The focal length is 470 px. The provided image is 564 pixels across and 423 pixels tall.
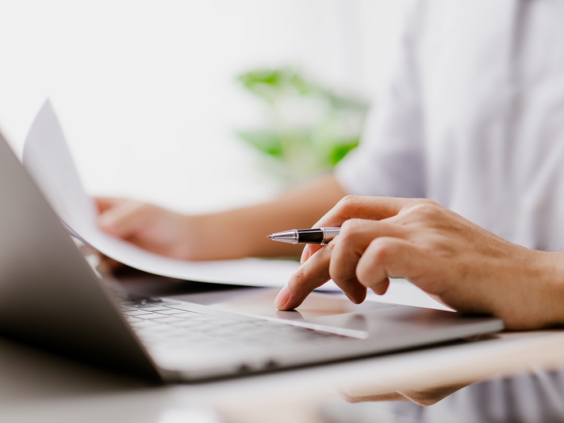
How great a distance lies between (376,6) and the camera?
1.96 metres

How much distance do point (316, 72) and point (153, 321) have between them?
194 centimetres

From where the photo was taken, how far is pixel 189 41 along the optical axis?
1.77m

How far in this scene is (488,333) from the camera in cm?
22

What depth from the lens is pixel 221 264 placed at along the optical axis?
22.8 inches

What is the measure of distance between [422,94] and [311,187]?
0.78ft

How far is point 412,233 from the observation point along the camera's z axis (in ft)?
0.79

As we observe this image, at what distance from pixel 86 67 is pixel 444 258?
1603 mm

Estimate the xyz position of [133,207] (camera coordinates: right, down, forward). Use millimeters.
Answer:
(-194, -5, 608)

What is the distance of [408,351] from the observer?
0.66 feet

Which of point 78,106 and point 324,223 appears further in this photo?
point 78,106

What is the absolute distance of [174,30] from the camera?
1.73 metres

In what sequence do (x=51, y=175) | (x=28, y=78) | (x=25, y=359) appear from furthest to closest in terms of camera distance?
1. (x=28, y=78)
2. (x=51, y=175)
3. (x=25, y=359)

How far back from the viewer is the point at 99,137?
63.5 inches

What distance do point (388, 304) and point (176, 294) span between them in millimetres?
172

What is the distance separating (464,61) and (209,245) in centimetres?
45

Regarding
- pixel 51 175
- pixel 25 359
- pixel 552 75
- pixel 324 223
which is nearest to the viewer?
pixel 25 359

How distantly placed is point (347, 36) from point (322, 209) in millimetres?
1576

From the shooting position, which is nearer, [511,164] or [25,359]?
[25,359]

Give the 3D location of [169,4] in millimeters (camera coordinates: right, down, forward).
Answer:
(-415, -762, 1716)

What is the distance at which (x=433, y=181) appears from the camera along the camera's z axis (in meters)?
0.67

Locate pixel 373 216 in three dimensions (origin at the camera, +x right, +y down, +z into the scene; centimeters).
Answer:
(5, 0, 28)

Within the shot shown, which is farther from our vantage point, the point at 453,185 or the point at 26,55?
the point at 26,55
